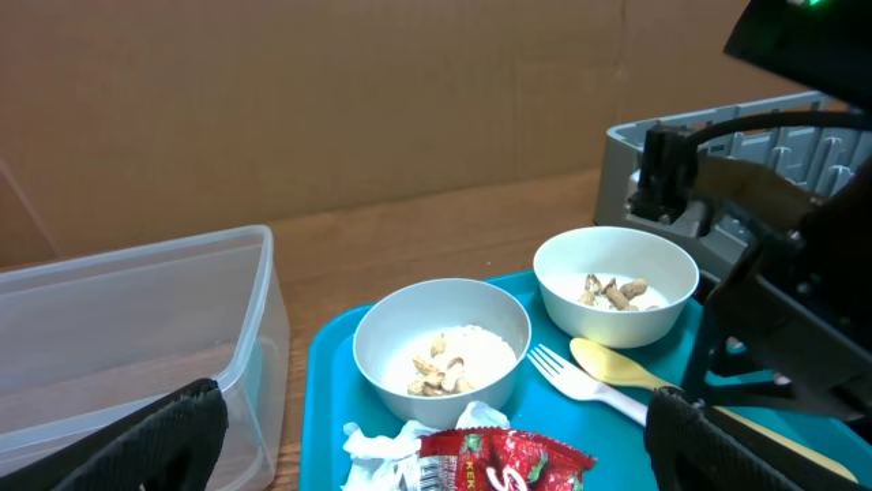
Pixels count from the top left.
Shift the hand to face the red wrapper at (483, 458): how much over and up or down? -> Right: 2.1 cm and down: 9.6 cm.
Tell me whether the jaws would still fall short of the pale yellow plastic spoon at (609, 367) once pushed 30 cm along their axis. Reply YES or NO. -> NO.
Where's the small white bowl at (606, 251) relative to the claw, left or right? -> Right.
What is the forward (approach-axis) distance from the jaw tips to the small white bowl at (606, 251)? -> 28.4 cm.
quick check: the pale yellow plastic spoon at (609, 367) left or right of the tool tip -> Right.
